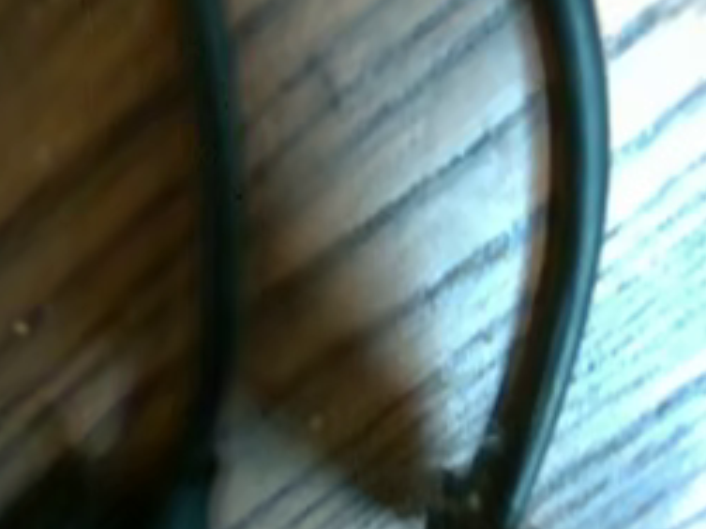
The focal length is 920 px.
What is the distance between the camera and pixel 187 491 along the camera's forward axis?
0.098 meters

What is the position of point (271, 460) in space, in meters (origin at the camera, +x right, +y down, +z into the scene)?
(-0.009, 0.020, 0.098)

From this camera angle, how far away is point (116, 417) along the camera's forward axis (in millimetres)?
93

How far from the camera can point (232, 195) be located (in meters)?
0.083

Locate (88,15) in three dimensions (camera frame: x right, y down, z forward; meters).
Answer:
(-0.022, -0.021, 0.073)

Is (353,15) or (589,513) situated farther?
(589,513)

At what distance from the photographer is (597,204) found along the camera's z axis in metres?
0.088

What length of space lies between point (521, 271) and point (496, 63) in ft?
0.071

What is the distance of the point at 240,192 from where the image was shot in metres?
0.083

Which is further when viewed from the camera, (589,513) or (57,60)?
(589,513)

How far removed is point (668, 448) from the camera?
10.6 centimetres

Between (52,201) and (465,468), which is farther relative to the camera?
(465,468)

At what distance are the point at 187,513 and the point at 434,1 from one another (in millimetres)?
59

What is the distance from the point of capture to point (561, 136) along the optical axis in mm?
85

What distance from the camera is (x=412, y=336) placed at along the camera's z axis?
0.093 meters

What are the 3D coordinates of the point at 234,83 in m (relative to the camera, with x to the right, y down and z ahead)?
(-0.010, -0.016, 0.078)

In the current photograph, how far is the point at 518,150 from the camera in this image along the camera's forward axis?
8.5cm

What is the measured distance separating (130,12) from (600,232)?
4.8 centimetres

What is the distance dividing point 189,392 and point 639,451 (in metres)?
0.050

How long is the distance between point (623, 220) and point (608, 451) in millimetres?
28

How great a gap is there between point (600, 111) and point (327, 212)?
0.026 meters
